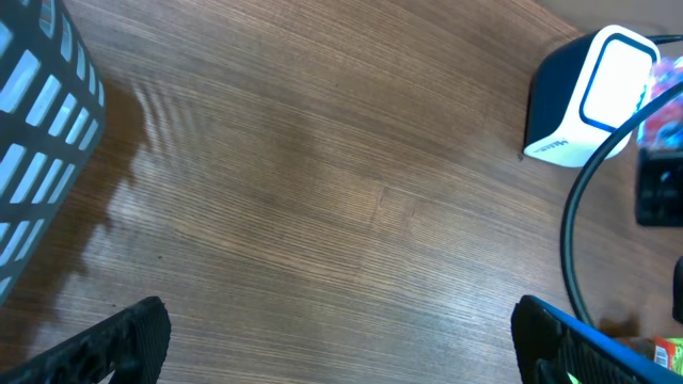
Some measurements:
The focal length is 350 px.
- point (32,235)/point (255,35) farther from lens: point (255,35)
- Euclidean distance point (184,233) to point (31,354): 13 cm
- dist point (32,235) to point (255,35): 23 cm
